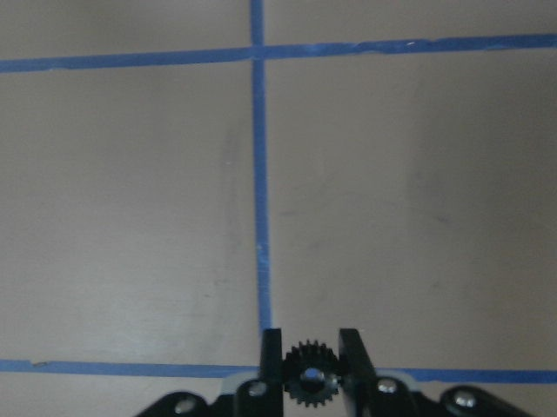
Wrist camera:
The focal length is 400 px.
What depth would a depth sensor at the camera report for the point at (145, 310)?
Options: 31.2 centimeters | 60.7 centimeters
-> 31.2 centimeters
What depth would a depth sensor at the camera report for the point at (154, 67)?
Options: 19.2 centimeters | 49.2 centimeters | 30.7 centimeters | 11.9 centimeters
-> 30.7 centimeters
What depth would a depth sensor at the camera report for the point at (95, 258)?
Options: 21.8 centimeters | 31.5 centimeters
-> 31.5 centimeters
What depth would a depth sensor at the camera report for the point at (176, 373)?
Options: 31.2 centimeters | 21.0 centimeters
-> 31.2 centimeters
What depth would a depth sensor at the camera report for the point at (313, 40)?
Options: 10.0 centimeters | 50.9 centimeters | 17.2 centimeters | 29.6 centimeters
-> 29.6 centimeters
